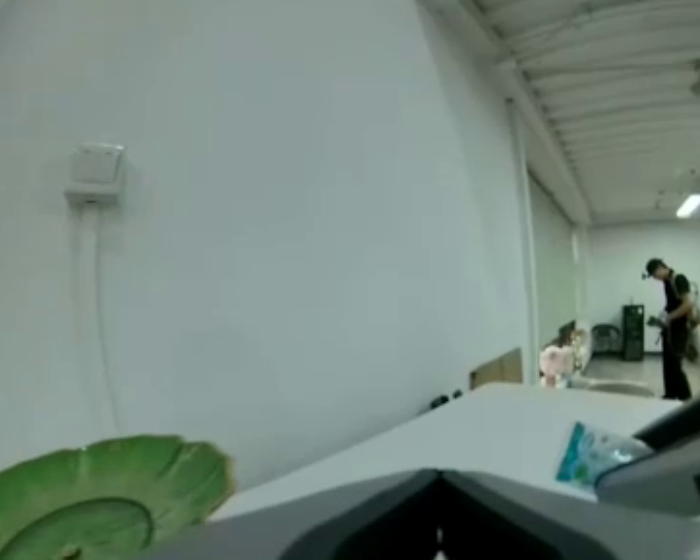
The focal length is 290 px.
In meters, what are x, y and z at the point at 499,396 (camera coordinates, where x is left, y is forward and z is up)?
(-0.381, 0.641, -0.302)

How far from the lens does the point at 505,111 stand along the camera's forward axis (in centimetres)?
171.3

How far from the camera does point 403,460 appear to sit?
1.362ft

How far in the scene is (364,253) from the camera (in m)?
0.749

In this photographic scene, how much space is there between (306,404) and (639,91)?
3004 millimetres

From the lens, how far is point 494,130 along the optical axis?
1493mm

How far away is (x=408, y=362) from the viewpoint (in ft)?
2.647

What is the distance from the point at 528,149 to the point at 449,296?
2259mm

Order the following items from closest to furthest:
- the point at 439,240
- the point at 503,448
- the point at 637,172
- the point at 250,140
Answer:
the point at 503,448 → the point at 250,140 → the point at 439,240 → the point at 637,172

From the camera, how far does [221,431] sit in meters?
0.476

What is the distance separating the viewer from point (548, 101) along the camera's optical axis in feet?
6.280

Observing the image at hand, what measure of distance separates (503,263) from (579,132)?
2.133 m

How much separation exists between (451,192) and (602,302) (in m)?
5.033

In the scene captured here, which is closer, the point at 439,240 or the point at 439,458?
the point at 439,458

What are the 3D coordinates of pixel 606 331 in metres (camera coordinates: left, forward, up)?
(-4.509, 3.819, -0.788)

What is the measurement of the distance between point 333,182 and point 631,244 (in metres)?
5.742

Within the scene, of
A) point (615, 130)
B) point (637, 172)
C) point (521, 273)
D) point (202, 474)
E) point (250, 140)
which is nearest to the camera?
point (202, 474)

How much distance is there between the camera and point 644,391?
1.481m

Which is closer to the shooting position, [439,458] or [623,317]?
[439,458]

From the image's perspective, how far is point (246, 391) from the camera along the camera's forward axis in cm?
52.0

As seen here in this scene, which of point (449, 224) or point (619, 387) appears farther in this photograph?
point (619, 387)

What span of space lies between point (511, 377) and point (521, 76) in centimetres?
206.9

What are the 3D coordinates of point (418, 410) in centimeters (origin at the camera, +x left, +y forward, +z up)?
(-19.7, 80.8, -39.7)
